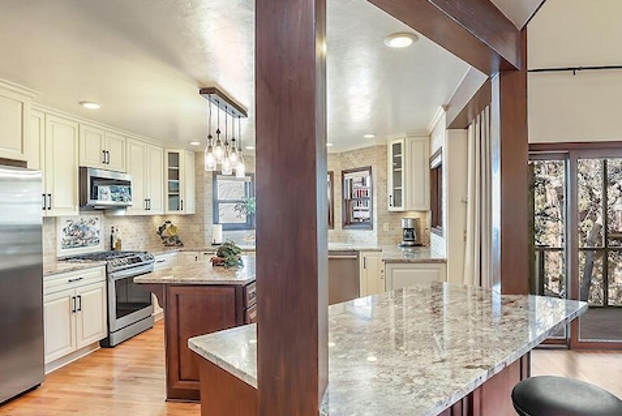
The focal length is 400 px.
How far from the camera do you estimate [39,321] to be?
329 cm

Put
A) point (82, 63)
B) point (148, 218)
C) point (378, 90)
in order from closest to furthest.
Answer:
point (82, 63) < point (378, 90) < point (148, 218)

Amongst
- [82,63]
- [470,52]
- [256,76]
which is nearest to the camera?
[256,76]

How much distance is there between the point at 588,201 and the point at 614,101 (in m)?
0.95

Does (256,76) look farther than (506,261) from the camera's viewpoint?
No

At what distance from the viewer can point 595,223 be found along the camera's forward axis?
12.4 feet

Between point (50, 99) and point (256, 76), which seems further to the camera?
point (50, 99)

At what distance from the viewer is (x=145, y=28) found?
85.4 inches

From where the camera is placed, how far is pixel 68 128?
4.20 metres

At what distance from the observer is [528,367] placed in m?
2.07

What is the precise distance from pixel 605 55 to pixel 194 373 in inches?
176

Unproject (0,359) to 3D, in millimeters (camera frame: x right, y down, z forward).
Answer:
(-2203, 1079, 2948)

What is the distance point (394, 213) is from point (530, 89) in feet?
8.30

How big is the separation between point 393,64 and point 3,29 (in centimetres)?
224

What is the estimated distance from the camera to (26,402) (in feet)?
9.96

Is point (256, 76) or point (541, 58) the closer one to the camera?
point (256, 76)

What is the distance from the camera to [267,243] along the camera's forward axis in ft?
3.50

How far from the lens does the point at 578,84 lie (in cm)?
360

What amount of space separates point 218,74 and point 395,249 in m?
3.22

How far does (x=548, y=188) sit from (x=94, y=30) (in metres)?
3.94

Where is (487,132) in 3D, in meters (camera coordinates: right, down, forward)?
(1.47, -0.63, 3.25)

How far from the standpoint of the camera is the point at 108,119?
4.37 meters

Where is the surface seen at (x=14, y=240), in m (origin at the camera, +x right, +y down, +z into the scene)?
(-2.19, 0.24, 3.07)
